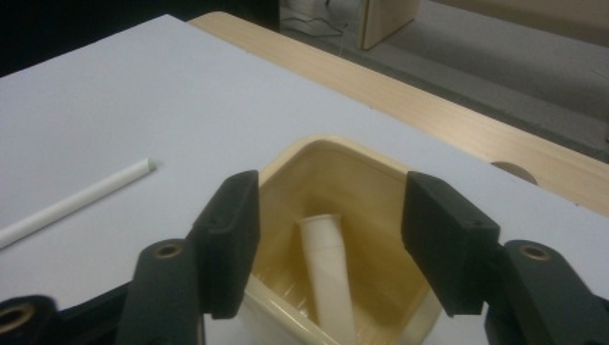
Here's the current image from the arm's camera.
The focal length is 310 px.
1. Compute the depth of pixel (422, 62) in camera coordinates. Answer in cm. A rough figure will do.
178
2. Along the viewing direction, how far away is pixel (45, 63) (cm)? A rough figure will do.
41
3. Which is nearer to us in this shot, pixel (387, 38) or pixel (141, 30)?
pixel (141, 30)
4. Compare pixel (342, 282) with pixel (217, 45): which one is closer to the camera?
pixel (342, 282)
5. Determine whether pixel (398, 240) is positioned at a distance of less than 10 centimetres from the camera. Reply YES or NO.
NO
6. Pixel (342, 282) from pixel (422, 62), distance (cm)? A rough figure will do.
188
